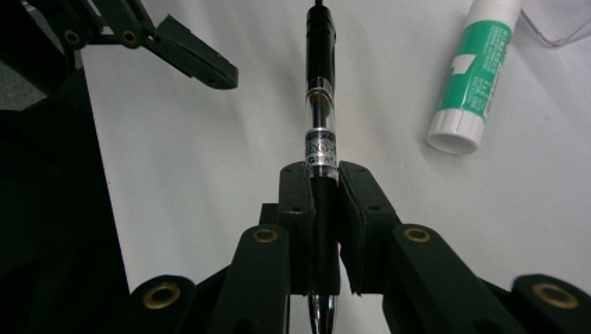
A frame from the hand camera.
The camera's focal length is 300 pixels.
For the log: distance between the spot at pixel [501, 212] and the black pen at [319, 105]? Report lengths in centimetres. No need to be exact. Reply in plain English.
It's about 13 cm.
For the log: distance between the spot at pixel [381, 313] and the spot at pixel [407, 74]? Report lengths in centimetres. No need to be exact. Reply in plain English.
It's about 14 cm.
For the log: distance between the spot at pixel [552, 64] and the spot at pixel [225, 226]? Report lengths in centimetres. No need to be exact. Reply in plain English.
It's about 22 cm.
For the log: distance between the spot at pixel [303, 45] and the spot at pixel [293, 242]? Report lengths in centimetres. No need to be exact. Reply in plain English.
It's about 16 cm.
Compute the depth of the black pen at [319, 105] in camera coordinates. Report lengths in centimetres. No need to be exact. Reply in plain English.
That's 10 cm.
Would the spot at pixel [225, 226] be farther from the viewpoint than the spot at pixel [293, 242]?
yes
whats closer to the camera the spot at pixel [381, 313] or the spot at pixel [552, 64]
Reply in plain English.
The spot at pixel [381, 313], by the look of it.
